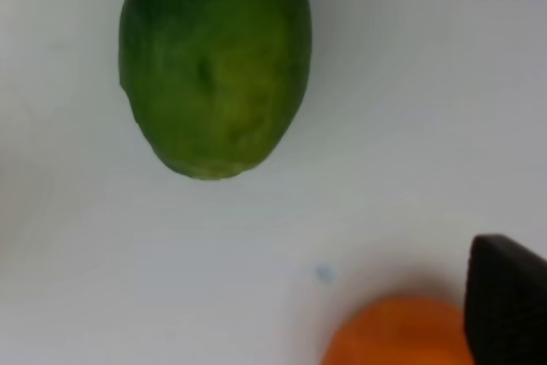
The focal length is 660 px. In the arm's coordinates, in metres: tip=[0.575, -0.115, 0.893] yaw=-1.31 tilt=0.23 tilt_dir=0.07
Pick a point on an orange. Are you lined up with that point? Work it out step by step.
Orange: at (400, 329)
Where the gripper would land: (188, 145)
Gap right in the image: about 0.086 m
Gap up in the image: about -0.080 m
Image right, in the arm's axes = (cos(yaw), sin(yaw)) = (cos(-1.31), sin(-1.31)) = (0.258, -0.966)
Image up, in the arm's axes = (-sin(yaw), cos(yaw)) = (0.966, 0.258)
Move = gap right * image right + gap up * image up = 0.086 * (0.258, -0.966) + (-0.080) * (0.966, 0.258) = (-0.055, -0.104) m
Goal = tip + move = (0.575, -0.115) + (-0.055, -0.104) = (0.520, -0.219) m
Length of the move = sqrt((-0.055)^2 + (-0.104)^2) = 0.118 m
Lined up (within 0.02 m)? 0.118 >= 0.02, so no
